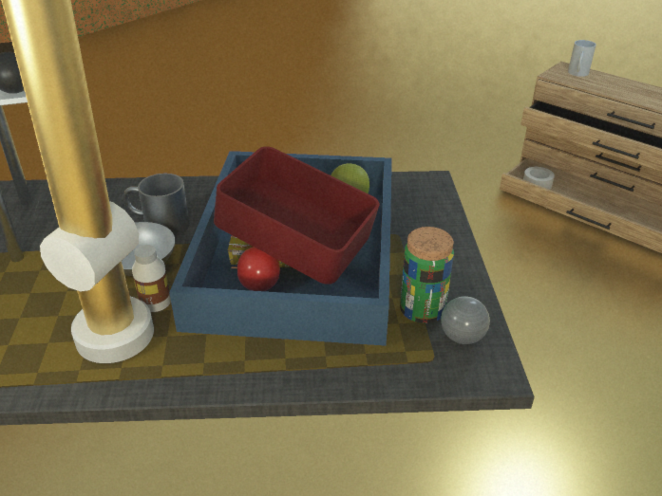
Seen from the camera, the mug at x=162, y=206 lies further off than the ball at x=465, y=320 by about 200 mm.
Relative to the camera, the bottle at x=150, y=278 sits at a depth of 940 mm.
Subtracting the depth of the spot at pixel x=66, y=221 from that of the spot at pixel x=574, y=164 gives 1764 mm.
From the lens, the spot at pixel x=176, y=325 is about 938 mm away.
The spot at pixel x=566, y=440 appears at a camera distance of 1693 mm.
The distance of the ball at x=465, y=320 from the mug at x=162, y=206 is about 530 mm.
As far as I can tell, the spot at pixel x=128, y=275 is 1019 mm from the camera.
The estimated depth of the spot at pixel x=126, y=356 from the camera is 895 mm.
